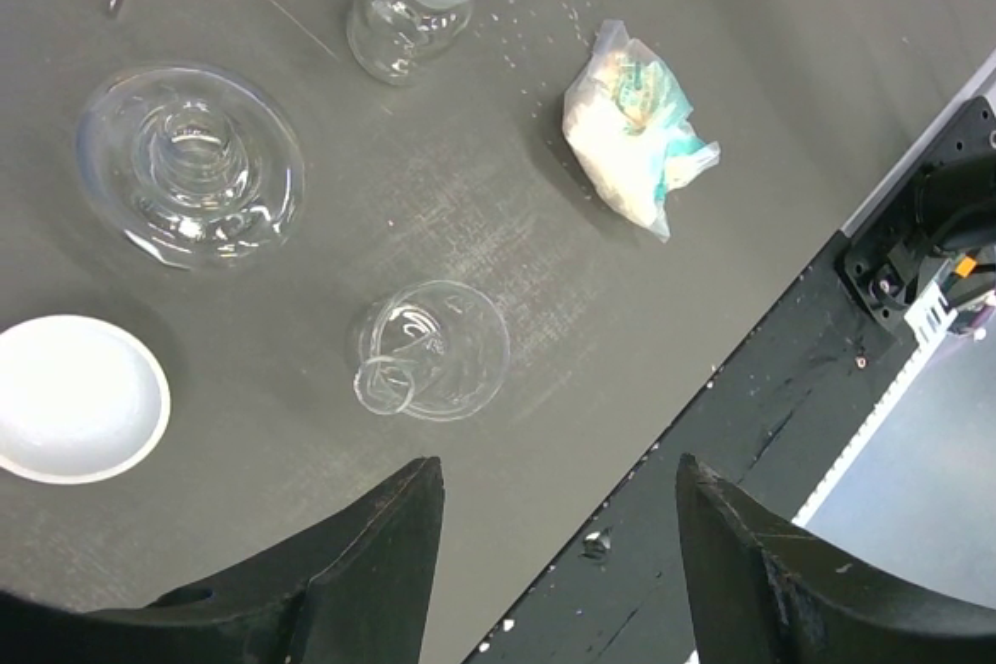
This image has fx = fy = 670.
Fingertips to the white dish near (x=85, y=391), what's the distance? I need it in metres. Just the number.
0.217
